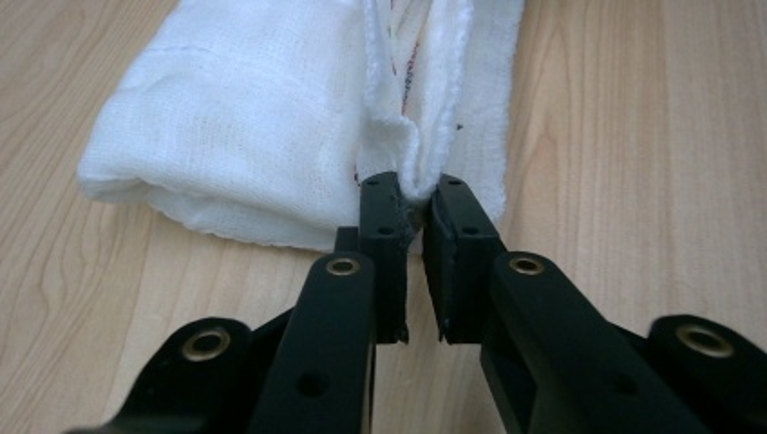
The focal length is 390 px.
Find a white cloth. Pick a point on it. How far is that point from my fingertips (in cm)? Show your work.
Where the fingertips would meet: pixel (400, 200), depth ≈ 10.8 cm
White cloth: pixel (286, 94), depth ≈ 11.4 cm
Forward = object depth - fingertip depth = 11.4 - 10.8 = 0.6 cm
Right of the fingertips ≈ -3.3 cm
Down from the fingertips ≈ -3.1 cm
Total distance = √(forward² + right² + down²) = √(0.6² + (-3.3)² + (-3.1)²) = 4.6 cm
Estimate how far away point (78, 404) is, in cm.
11.8
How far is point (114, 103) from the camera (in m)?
0.119
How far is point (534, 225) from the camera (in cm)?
12.4
